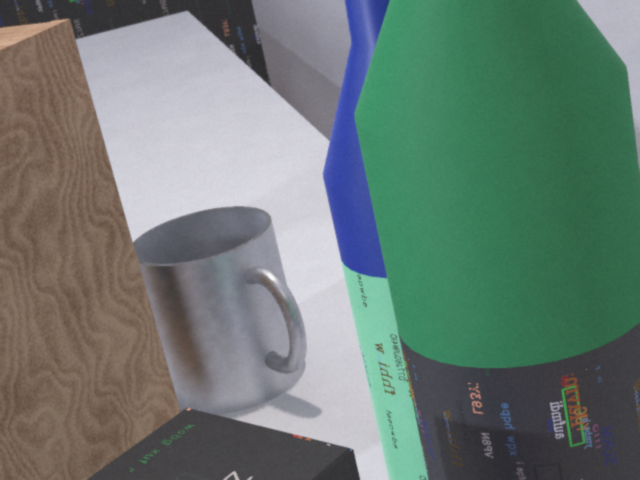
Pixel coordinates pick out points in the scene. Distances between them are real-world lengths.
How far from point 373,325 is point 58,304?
0.187 meters

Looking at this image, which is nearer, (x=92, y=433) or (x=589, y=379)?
(x=589, y=379)

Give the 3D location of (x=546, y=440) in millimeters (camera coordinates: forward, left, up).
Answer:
(399, -72, -64)

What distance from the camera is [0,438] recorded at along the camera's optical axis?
580 mm

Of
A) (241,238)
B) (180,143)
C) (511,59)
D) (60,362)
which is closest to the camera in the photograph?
(511,59)

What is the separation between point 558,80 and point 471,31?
0.029 metres

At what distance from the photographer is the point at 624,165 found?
38.4 cm

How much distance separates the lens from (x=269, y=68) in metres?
2.079

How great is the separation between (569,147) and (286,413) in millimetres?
383

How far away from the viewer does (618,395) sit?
1.313 feet

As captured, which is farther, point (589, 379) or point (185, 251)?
point (185, 251)

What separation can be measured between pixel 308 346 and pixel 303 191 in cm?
30.2

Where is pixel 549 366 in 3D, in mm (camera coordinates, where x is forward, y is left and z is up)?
(390, -72, -39)

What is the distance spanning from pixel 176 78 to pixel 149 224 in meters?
0.543

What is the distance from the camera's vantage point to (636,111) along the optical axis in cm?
78.3

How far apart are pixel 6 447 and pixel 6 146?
141mm

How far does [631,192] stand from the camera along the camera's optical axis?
390 mm

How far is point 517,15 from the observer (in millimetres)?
366

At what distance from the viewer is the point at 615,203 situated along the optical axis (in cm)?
38.3

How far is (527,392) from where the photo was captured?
15.50 inches

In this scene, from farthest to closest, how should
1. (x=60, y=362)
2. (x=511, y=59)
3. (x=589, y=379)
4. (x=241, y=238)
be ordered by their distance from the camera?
(x=241, y=238) > (x=60, y=362) > (x=589, y=379) > (x=511, y=59)

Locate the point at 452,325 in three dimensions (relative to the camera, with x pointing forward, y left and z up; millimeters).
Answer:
(394, -42, -27)

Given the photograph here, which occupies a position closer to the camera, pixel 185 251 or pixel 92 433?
pixel 92 433
